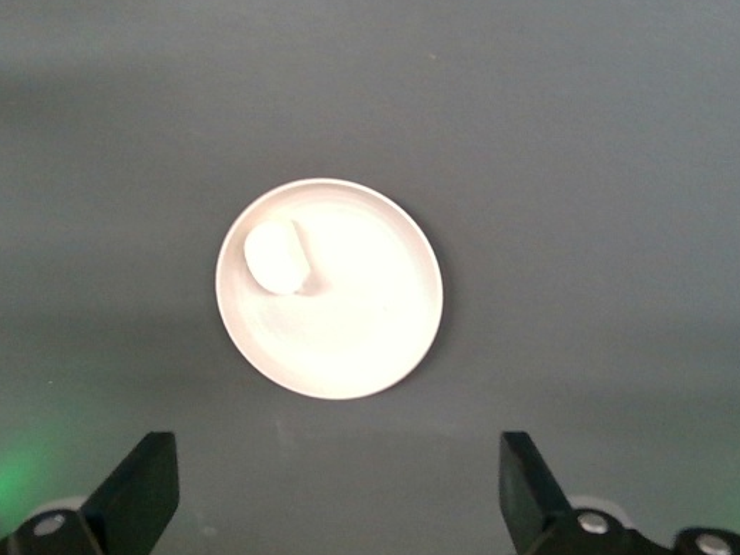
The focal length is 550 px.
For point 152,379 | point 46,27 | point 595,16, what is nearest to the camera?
point 595,16

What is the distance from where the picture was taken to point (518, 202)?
0.457 metres

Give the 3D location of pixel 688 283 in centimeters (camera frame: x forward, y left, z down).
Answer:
(46.1, -26.6, 0.5)

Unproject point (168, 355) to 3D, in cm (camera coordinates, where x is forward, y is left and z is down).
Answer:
(53.1, 19.4, 7.5)

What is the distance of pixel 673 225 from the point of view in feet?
1.472

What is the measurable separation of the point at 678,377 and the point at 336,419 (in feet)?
1.010

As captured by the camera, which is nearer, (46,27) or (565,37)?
(565,37)

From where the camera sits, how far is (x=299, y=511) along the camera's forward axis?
1.839 ft

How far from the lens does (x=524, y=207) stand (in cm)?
45.8

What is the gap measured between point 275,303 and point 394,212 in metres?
0.136

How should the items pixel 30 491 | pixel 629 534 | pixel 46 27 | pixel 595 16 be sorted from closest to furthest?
pixel 629 534
pixel 595 16
pixel 46 27
pixel 30 491

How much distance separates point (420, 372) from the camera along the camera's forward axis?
508mm

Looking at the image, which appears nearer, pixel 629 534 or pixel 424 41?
pixel 629 534

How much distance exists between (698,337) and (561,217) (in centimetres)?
15.9

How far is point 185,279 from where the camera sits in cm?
50.8

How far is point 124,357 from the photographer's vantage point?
0.536 meters

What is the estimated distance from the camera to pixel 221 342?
52.2 centimetres

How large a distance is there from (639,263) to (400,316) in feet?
0.672

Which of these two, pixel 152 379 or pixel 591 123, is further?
pixel 152 379

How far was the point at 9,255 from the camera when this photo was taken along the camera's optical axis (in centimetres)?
51.8

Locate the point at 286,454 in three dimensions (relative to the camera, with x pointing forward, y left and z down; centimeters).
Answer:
(54.5, 8.2, 17.4)

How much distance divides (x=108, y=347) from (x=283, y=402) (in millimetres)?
180

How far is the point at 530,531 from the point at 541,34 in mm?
397
